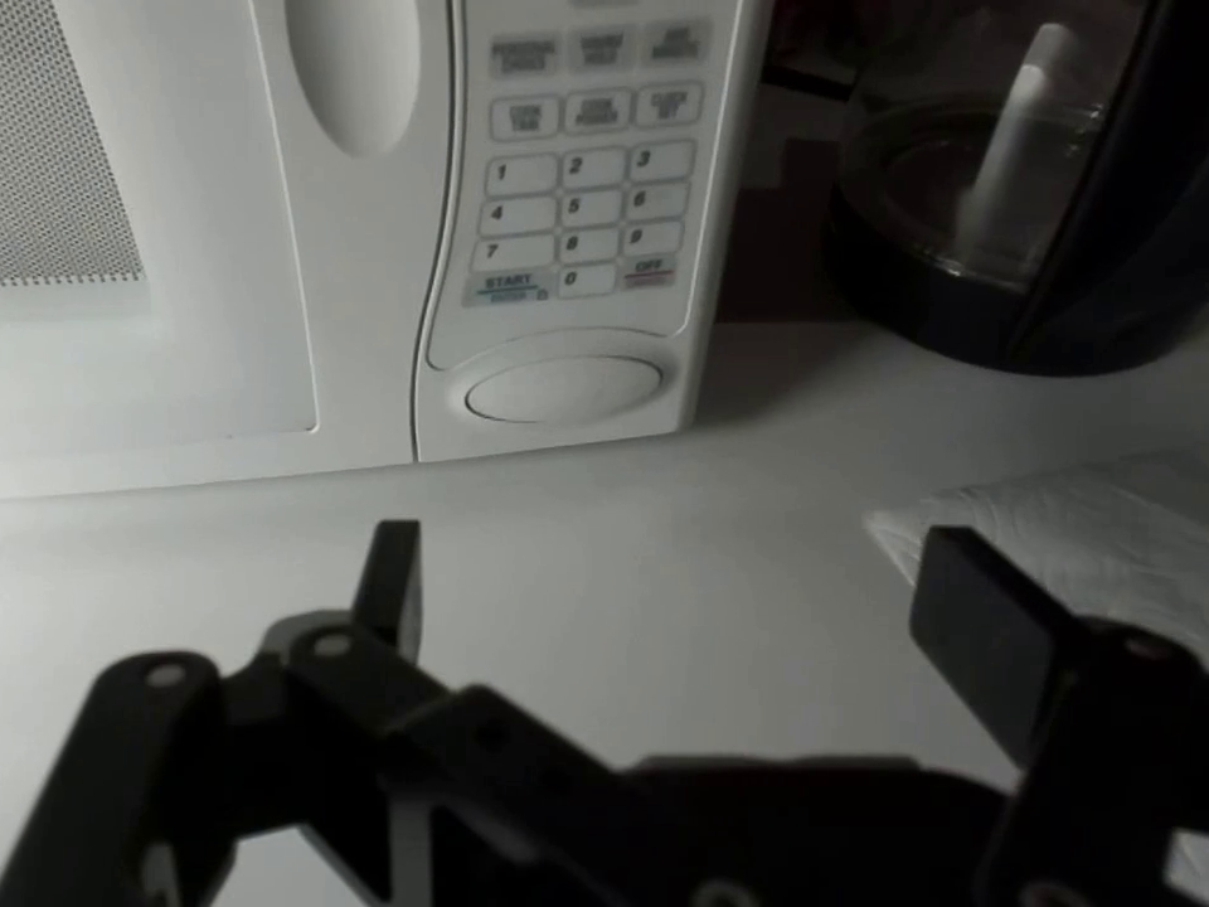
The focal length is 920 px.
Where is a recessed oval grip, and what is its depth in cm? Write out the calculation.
Pixel: (359, 76)
Edges: (299, 78), (420, 78)
Apparent size = 420 - 299 = 121 px
Physical size ≈ 2.9 cm
Distance = focal length × physical size / apparent size = 920 × 2.9 / 121 = 22.0 cm
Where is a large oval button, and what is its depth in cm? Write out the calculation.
Pixel: (562, 387)
Edges: (465, 401), (661, 381)
Apparent size = √((661 - 465)² + (401 - 381)²) = 197 px
Physical size ≈ 6.5 cm
Distance = focal length × physical size / apparent size = 920 × 6.5 / 197 = 30.4 cm
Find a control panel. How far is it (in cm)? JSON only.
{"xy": [579, 189], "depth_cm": 25.0}
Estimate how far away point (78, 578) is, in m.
0.309
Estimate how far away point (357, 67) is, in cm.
21.8
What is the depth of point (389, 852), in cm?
10.0
